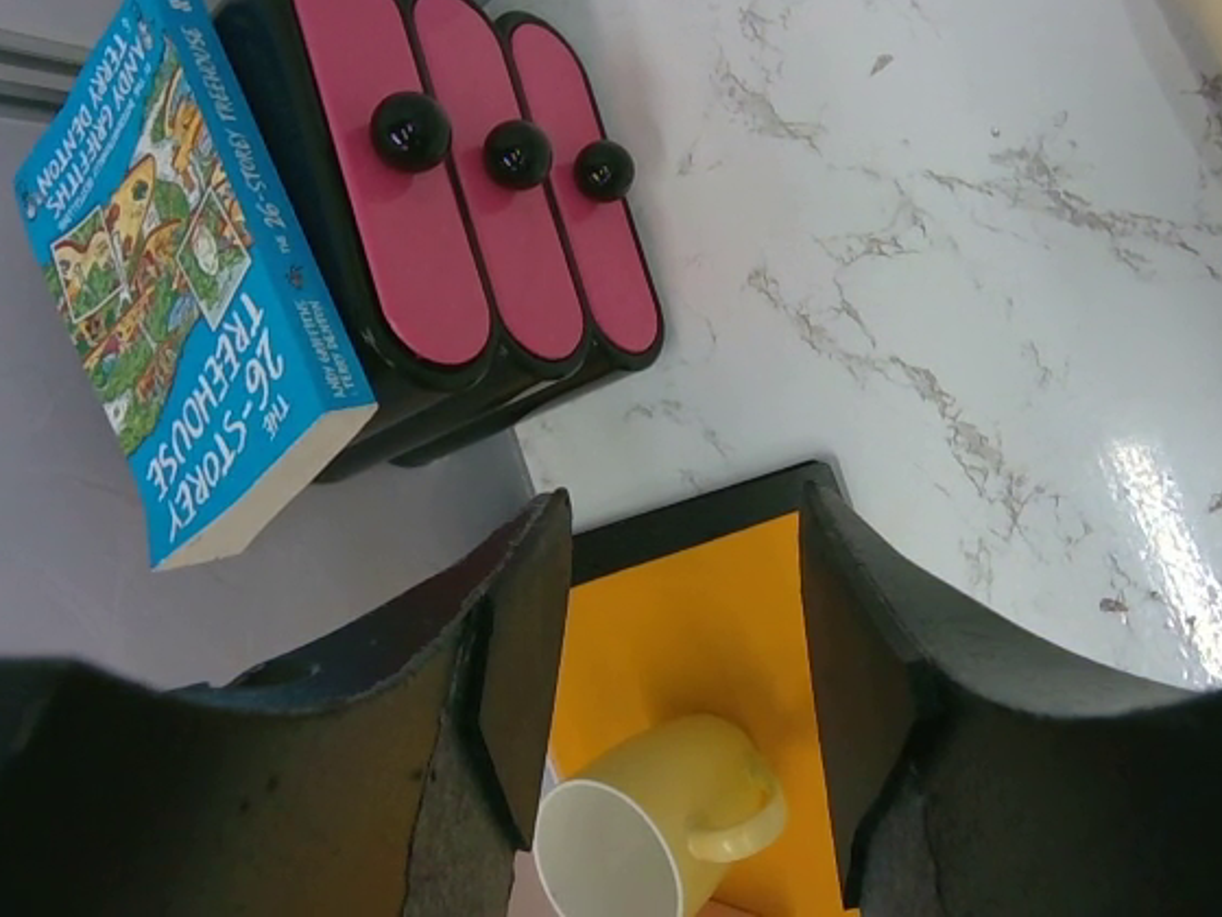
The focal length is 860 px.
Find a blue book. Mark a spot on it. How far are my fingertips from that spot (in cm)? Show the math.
Where the fingertips would meet: pixel (681, 503), depth ≈ 14.9 cm
Blue book: pixel (166, 241), depth ≈ 32.9 cm
Forward = object depth − fingertip depth = 32.9 − 14.9 = 18.0 cm
Right of the fingertips ≈ -20.2 cm
Down from the fingertips ≈ -7.9 cm
Straight-line distance = √(forward² + right² + down²) = √(18.0² + (-20.2)² + (-7.9)²) = 28.2 cm
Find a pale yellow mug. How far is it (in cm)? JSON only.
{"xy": [701, 787], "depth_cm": 38.5}
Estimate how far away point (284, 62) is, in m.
0.321
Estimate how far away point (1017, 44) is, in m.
0.345
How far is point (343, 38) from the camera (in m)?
0.335
